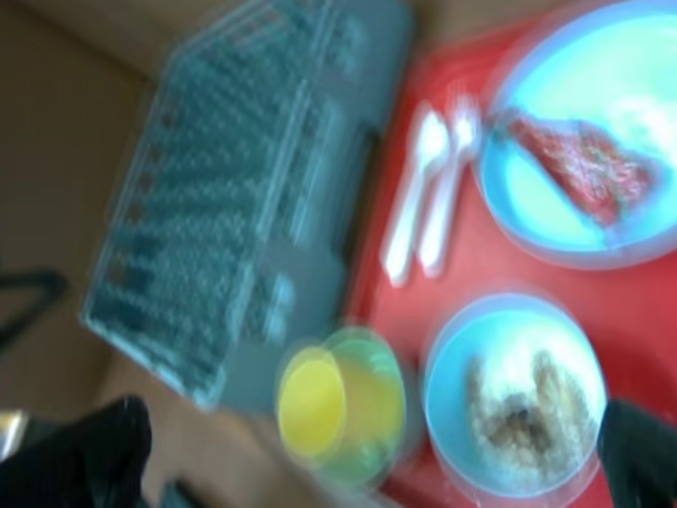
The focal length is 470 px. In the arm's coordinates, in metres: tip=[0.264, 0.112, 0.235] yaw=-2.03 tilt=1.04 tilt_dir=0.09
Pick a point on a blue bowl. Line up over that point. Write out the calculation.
Blue bowl: at (509, 326)
Spot straight below the gripper: (658, 435)
Gap right in the picture ≈ -0.076 m
Gap up in the picture ≈ 0.071 m
Picture right, in the arm's axes = (cos(yaw), sin(yaw)) = (cos(-2.03), sin(-2.03)) = (-0.443, -0.896)
Picture up, in the arm's axes = (-sin(yaw), cos(yaw)) = (0.896, -0.443)
Move = gap right × picture right + gap up × picture up = -0.076 × (-0.443, -0.896) + 0.071 × (0.896, -0.443) = (0.097, 0.037) m
Target = tip + move = (0.264, 0.112) + (0.097, 0.037) = (0.361, 0.149) m
Length of the move = √(0.097² + 0.037²) = 0.104 m
Lined up already (within 0.02 m)? 0.104 ≥ 0.02, so no
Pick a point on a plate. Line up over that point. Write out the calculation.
Plate: at (650, 68)
Spot straight below the gripper: (658, 435)
Gap right in the picture ≈ 0.044 m
Gap up in the picture ≈ 0.230 m
Picture right, in the arm's axes = (cos(yaw), sin(yaw)) = (cos(-2.03), sin(-2.03)) = (-0.443, -0.896)
Picture up, in the arm's axes = (-sin(yaw), cos(yaw)) = (0.896, -0.443)
Move = gap right × picture right + gap up × picture up = 0.044 × (-0.443, -0.896) + 0.230 × (0.896, -0.443) = (0.187, -0.141) m
Target = tip + move = (0.264, 0.112) + (0.187, -0.141) = (0.451, -0.029) m
Length of the move = √(0.187² + (-0.141)²) = 0.234 m
Lined up already (within 0.02 m)? 0.234 ≥ 0.02, so no
